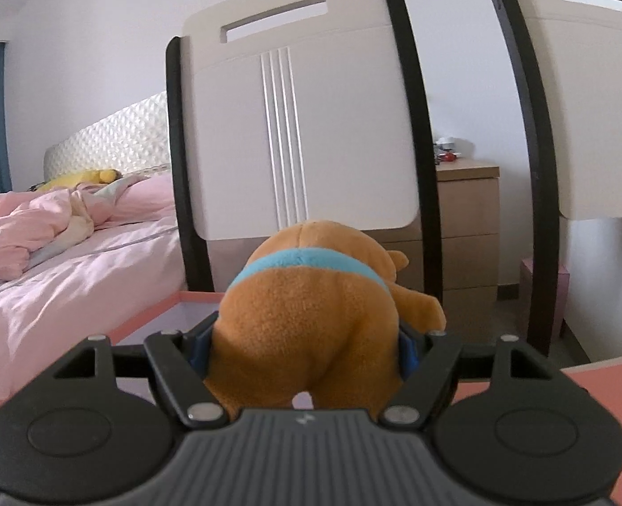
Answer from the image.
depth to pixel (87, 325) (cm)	29.8
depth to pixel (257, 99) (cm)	36.9
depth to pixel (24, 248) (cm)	53.0
